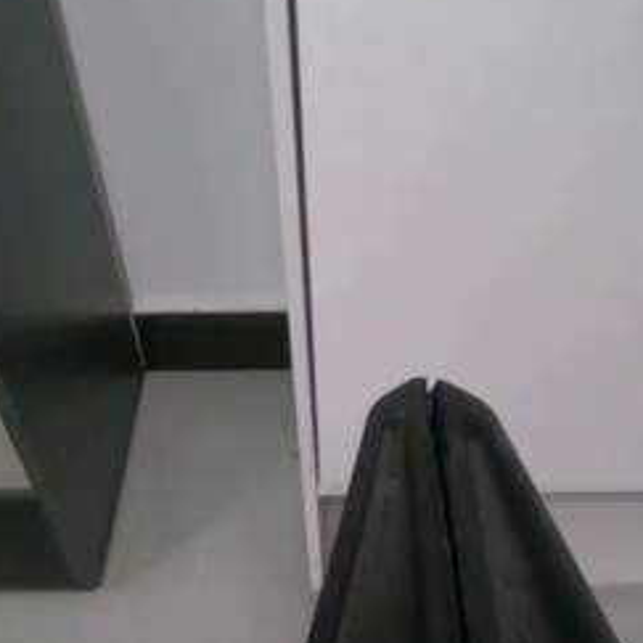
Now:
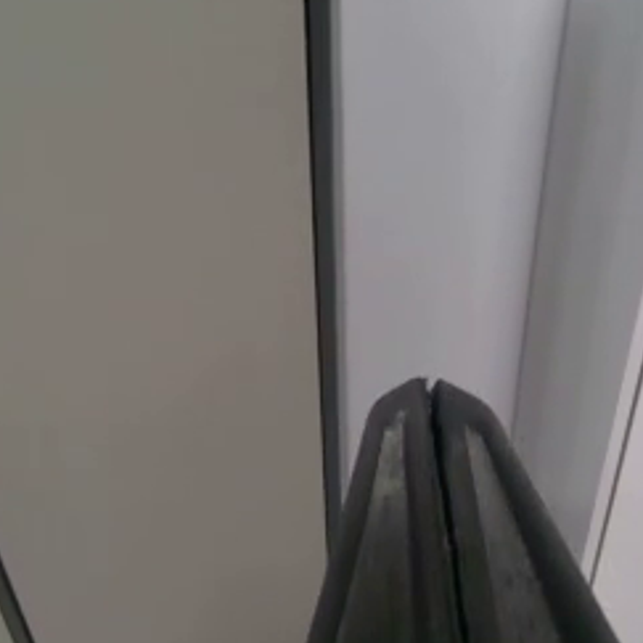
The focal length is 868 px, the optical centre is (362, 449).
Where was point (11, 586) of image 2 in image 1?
out of view
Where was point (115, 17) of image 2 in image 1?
out of view
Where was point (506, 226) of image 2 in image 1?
out of view
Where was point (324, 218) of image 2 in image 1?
out of view
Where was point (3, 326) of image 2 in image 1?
out of view
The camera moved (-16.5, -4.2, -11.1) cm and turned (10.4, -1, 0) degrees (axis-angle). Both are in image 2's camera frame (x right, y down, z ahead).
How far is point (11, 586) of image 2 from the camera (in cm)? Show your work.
In image 1: out of view, so can't triangulate
Estimated depth ≈ 55.3 cm
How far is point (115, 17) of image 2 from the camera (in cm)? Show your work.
In image 1: out of view, so can't triangulate
Estimated depth ≈ 34.0 cm
